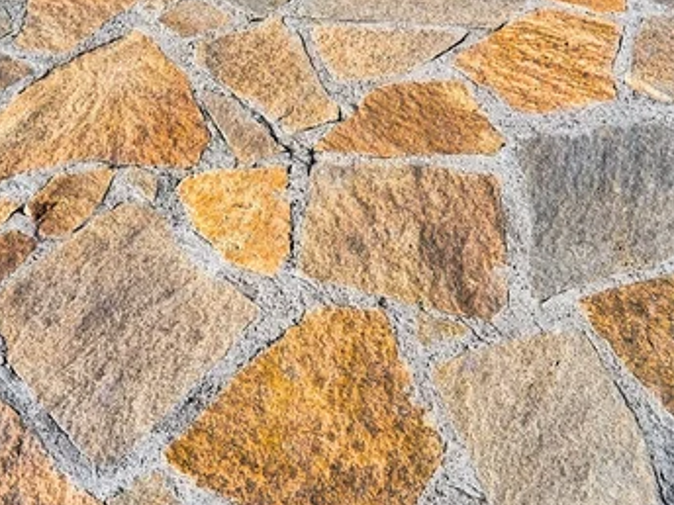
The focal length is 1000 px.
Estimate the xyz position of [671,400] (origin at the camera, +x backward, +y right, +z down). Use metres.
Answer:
(-1.92, 0.63, 0.28)

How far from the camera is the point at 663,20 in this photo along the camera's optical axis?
2692 mm

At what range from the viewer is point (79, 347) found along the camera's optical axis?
1970 mm

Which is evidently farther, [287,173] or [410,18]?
[410,18]

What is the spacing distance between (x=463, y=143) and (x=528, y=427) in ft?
2.45

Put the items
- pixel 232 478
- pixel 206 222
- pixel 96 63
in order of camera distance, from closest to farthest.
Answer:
pixel 232 478
pixel 206 222
pixel 96 63

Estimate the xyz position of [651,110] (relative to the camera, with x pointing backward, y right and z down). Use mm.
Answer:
(-2426, 758, -343)

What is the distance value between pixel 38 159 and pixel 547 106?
122 centimetres

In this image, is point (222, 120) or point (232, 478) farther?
point (222, 120)

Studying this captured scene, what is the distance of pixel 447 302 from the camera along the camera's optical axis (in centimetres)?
205

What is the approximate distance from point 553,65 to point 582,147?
1.04 feet

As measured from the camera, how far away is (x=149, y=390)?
1.91 m

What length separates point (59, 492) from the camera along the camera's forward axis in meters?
1.77

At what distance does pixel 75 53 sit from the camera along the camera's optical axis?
8.62 feet

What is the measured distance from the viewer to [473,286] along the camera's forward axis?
6.80 ft

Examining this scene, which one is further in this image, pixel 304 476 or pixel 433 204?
pixel 433 204

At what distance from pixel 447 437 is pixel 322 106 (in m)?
0.94

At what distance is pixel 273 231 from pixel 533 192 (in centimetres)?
59

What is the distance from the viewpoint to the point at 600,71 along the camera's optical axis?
253 centimetres

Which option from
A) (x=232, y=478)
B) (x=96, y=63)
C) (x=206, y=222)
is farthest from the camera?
(x=96, y=63)

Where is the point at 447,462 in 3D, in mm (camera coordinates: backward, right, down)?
(-1817, 199, 379)

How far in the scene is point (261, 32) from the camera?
8.78 ft

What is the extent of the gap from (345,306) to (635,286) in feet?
1.98
